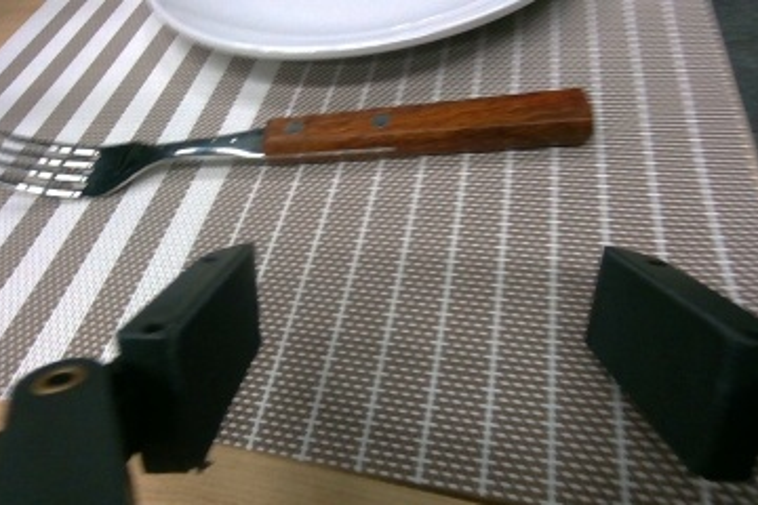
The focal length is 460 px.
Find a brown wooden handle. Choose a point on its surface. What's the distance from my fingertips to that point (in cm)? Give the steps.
Where the fingertips would meet: pixel (414, 278), depth ≈ 11.2 cm
Brown wooden handle: pixel (535, 120), depth ≈ 13.0 cm
Ahead = object depth − fingertip depth = 13.0 − 11.2 = 1.8 cm
Right of the fingertips ≈ 3.6 cm
Down from the fingertips ≈ -4.4 cm
Distance = √(ahead² + right² + down²) = √(1.8² + 3.6² + (-4.4)²) = 6.0 cm
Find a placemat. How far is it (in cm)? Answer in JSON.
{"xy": [430, 381], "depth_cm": 10.4}
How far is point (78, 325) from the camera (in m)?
0.127
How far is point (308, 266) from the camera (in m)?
0.126
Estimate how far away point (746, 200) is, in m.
0.116
